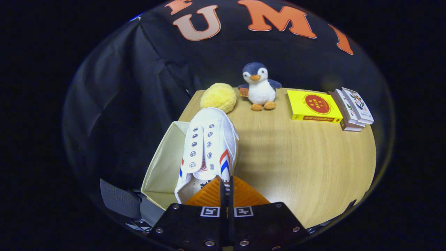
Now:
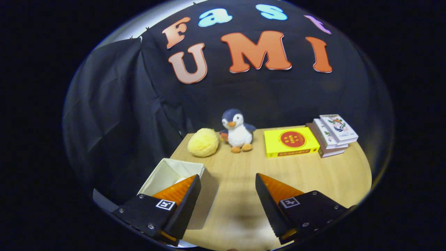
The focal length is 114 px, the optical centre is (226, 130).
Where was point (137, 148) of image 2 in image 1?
[141, 115]
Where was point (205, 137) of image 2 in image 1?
[221, 92]
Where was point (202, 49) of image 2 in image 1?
[214, 9]
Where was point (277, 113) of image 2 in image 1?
[298, 75]
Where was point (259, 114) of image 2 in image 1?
[279, 74]
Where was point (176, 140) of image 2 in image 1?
[184, 100]
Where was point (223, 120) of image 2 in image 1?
[245, 73]
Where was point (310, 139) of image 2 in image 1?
[334, 107]
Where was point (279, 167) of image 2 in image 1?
[305, 132]
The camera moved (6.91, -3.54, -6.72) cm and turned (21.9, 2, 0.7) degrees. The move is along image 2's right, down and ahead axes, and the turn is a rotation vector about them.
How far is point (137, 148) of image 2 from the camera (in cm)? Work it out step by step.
Same point in image 1: (141, 115)
Lens distortion: too large to triangulate
Depth ≈ 75.1 cm
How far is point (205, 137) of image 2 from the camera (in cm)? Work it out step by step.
Same point in image 1: (221, 92)
Lens distortion: too large to triangulate
Depth ≈ 54.0 cm
